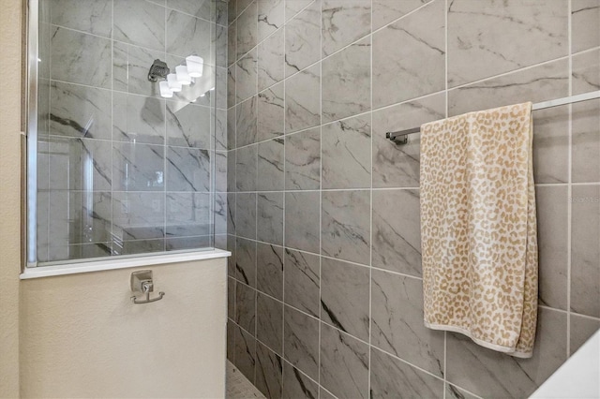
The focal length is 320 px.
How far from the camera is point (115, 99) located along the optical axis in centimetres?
140

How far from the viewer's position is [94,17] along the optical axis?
1364 mm

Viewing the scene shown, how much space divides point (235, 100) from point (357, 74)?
121 centimetres

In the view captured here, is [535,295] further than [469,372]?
No

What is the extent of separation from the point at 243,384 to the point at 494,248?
6.08 feet

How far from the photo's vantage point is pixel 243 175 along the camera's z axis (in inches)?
87.6

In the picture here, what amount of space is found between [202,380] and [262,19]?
2.05m

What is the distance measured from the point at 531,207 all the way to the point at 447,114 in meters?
0.39

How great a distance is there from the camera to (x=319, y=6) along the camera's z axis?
1.57 metres

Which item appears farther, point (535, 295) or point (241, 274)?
point (241, 274)

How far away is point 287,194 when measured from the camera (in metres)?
1.77

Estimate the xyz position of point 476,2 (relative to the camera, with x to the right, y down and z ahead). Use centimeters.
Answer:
(54, -60, 98)

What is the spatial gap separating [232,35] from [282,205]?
1415 mm

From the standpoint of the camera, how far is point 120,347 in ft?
4.10

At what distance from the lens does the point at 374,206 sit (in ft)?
4.23

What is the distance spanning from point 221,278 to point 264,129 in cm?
94

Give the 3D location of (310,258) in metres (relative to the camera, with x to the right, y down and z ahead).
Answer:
(0.05, 0.29, 1.61)

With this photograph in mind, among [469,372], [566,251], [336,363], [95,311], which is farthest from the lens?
[336,363]

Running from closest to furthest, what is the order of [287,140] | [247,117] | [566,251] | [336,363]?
[566,251] < [336,363] < [287,140] < [247,117]

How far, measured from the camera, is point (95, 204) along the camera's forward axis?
1.31m

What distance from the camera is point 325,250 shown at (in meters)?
1.53

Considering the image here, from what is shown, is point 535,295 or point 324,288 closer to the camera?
point 535,295

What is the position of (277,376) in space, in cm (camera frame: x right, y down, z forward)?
(-13, 101, 184)
